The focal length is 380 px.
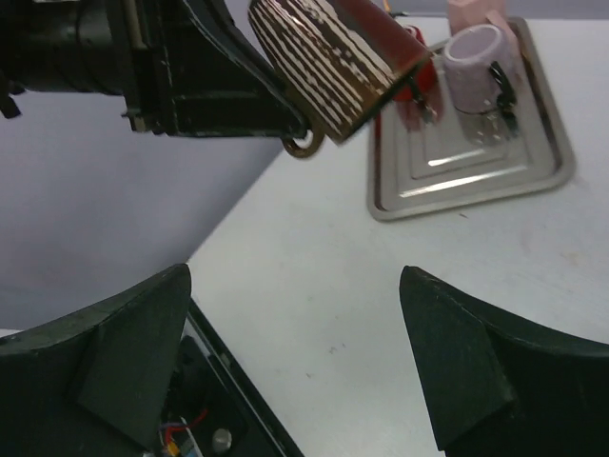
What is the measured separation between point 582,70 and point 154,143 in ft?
2.124

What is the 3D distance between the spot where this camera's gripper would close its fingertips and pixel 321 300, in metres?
0.381

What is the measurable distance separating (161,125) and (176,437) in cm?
46.0

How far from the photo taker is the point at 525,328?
0.276 ft

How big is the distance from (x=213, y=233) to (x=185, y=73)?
53.4 cm

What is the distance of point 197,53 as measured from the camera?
213 millimetres

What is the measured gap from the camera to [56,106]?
537 millimetres

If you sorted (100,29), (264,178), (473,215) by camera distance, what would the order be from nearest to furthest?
(100,29)
(473,215)
(264,178)

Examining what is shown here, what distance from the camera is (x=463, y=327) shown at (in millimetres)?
93

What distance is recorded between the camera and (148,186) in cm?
66.5

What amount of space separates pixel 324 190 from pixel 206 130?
0.410 metres

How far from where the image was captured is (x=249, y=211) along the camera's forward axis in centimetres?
70.6

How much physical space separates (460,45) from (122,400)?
0.577 meters

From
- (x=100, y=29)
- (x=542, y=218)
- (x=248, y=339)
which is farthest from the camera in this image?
(x=248, y=339)

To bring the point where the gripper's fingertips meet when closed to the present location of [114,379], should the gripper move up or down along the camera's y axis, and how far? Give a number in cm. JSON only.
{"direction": "down", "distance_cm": 1.7}

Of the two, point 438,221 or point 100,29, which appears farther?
point 438,221

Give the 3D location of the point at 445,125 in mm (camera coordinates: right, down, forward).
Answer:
(218, -155, 567)

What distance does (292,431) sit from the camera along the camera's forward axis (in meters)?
0.442

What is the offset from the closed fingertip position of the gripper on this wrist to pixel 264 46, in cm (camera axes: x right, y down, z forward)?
(-1.8, -11.6, 5.2)

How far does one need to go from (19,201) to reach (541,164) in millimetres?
727

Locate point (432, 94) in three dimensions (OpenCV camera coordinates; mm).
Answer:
(215, -219, 616)

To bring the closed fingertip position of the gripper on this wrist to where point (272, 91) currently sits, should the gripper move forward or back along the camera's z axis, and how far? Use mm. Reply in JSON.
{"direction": "forward", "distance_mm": 66}

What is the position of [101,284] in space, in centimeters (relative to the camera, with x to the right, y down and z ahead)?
(-37.3, 10.5, 68.9)

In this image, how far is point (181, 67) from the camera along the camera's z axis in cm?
21.6

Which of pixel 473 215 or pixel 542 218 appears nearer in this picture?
pixel 542 218

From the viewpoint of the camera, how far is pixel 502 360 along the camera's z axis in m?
0.075
